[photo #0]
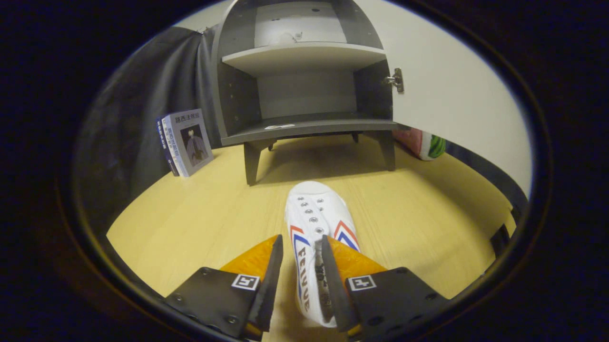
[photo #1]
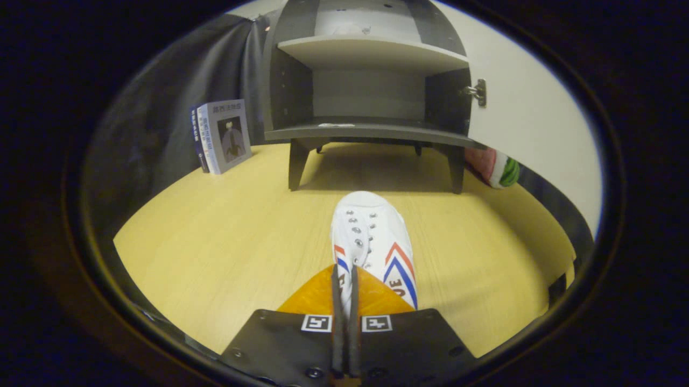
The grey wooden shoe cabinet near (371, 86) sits 39.5 cm from the camera.
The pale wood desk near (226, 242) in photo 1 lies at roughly 20.8 cm from the camera.
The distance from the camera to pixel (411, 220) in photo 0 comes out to 19.4 cm.
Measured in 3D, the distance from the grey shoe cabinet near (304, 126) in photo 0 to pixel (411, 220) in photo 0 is 24.7 cm.
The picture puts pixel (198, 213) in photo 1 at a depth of 26.4 cm.
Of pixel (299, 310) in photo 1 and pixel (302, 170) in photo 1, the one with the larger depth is pixel (302, 170) in photo 1.
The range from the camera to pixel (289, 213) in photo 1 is 26.7 cm.
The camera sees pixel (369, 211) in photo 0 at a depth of 22.9 cm.
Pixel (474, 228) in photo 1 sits 22.3 cm from the camera.
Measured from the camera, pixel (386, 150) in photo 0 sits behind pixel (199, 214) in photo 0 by 6.6 cm.
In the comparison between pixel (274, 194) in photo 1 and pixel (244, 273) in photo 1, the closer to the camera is pixel (244, 273) in photo 1.
